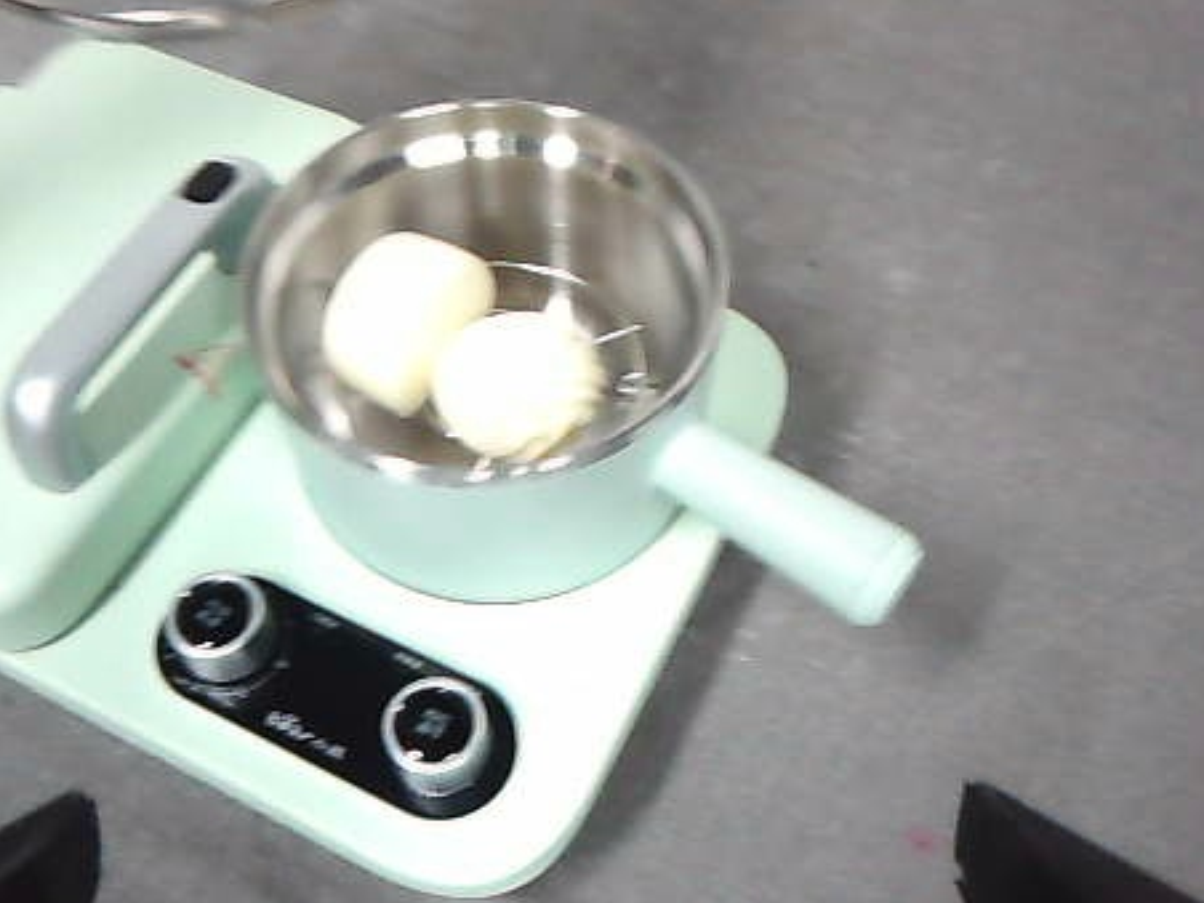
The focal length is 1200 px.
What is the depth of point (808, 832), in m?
0.433
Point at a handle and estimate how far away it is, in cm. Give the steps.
Position in the image: (219, 198)
Edges: (22, 466), (235, 160)
Size in pixels = √((235 − 22)² + (466 − 160)²) = 373 px
Actual size ≈ 13.3 cm
Depth = focal length × actual size ÷ size in pixels = 1200 × 13.3 ÷ 373 = 42.8 cm
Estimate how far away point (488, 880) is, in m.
0.373
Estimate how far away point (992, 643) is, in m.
0.467
